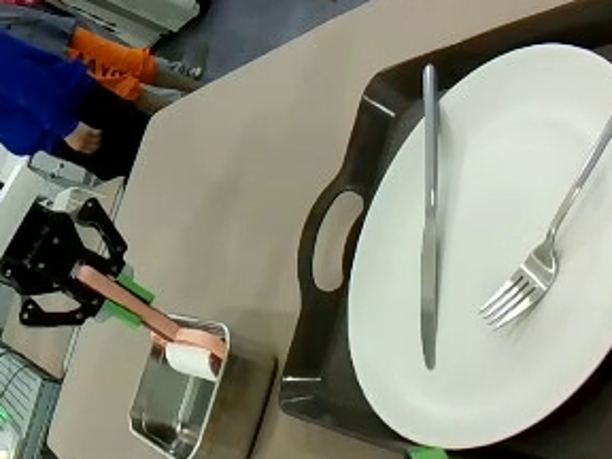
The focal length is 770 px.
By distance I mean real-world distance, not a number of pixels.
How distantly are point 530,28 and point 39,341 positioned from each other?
7.099ft

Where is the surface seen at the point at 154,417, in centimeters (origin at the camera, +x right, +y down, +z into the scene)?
(-15.4, 19.4, 76.8)

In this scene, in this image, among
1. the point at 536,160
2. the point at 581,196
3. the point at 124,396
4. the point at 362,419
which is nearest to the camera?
the point at 581,196

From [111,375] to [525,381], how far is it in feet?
2.43

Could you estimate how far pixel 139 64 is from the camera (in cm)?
333.0

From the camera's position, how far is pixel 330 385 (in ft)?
1.90

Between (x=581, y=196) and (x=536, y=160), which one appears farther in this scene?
(x=536, y=160)

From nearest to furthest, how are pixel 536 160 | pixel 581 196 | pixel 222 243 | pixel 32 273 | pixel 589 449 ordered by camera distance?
pixel 589 449, pixel 581 196, pixel 536 160, pixel 32 273, pixel 222 243

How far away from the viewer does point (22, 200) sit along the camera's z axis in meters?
0.56

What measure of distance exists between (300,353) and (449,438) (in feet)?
0.65

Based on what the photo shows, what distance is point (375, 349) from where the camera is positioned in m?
0.52

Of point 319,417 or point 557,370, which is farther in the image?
point 319,417

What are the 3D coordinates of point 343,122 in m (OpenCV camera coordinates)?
(0.036, -0.100, 0.720)

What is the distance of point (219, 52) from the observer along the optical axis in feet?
12.39

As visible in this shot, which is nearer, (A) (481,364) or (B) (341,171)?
(A) (481,364)

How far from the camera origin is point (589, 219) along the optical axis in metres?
0.41

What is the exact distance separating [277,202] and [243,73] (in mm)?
278

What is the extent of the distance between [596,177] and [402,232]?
16.6cm

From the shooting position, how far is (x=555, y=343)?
0.40 m

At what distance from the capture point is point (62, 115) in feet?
7.61

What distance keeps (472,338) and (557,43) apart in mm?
199

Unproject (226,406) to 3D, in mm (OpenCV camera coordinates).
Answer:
(-64, 146, 624)

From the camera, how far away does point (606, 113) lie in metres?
0.42
